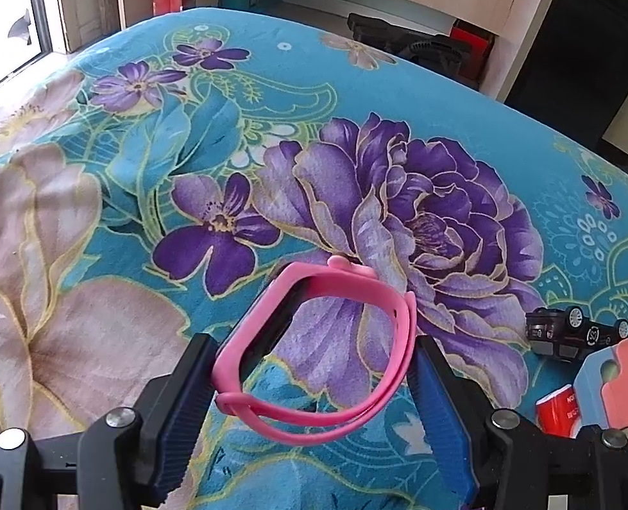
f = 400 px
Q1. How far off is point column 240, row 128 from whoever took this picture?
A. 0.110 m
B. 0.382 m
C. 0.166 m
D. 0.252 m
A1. D

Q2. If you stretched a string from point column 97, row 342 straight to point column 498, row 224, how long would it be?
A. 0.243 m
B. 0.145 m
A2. A

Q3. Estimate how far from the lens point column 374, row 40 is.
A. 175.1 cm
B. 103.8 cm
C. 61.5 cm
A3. B

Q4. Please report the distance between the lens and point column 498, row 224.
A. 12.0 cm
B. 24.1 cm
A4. B

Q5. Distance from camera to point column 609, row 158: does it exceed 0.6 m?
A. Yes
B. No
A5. A

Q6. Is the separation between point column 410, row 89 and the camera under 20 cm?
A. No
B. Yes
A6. A

